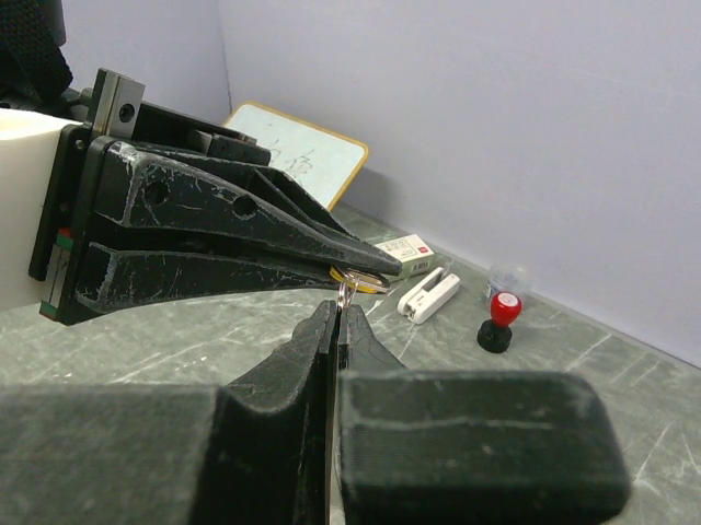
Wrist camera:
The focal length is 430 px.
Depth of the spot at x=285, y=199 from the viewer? I'd say 18.9 cm.
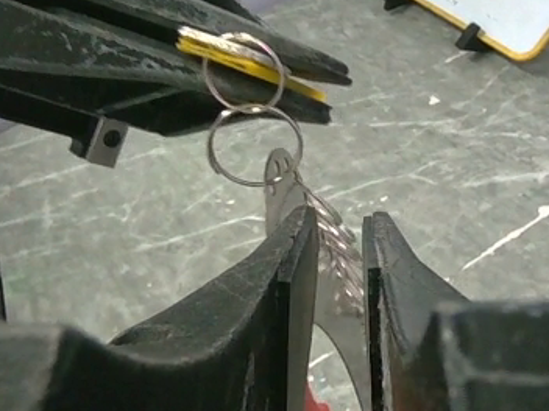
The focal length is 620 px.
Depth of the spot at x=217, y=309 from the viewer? I'd say 8.9 cm.
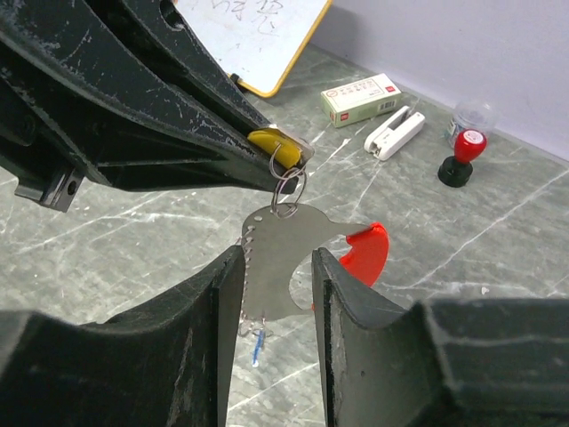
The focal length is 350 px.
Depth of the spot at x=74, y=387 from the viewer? I'd say 3.9 cm.
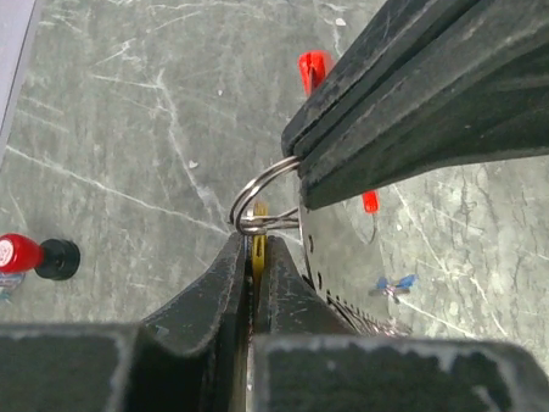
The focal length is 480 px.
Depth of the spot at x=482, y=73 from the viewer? I'd say 6.6 cm.
